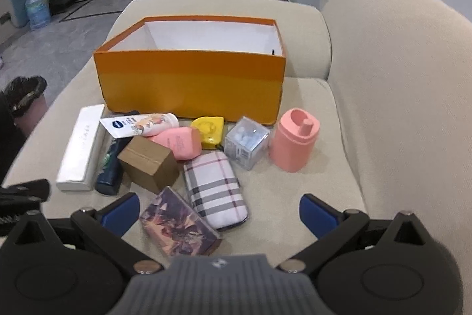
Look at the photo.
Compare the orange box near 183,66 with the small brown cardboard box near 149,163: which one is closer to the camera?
The small brown cardboard box is closer to the camera.

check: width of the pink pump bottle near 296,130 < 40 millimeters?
No.

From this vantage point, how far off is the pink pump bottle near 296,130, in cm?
Roughly 29.0 centimeters from the viewpoint.

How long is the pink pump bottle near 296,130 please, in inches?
around 3.3 inches

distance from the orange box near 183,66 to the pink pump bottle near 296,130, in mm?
They're about 173 millimeters apart.

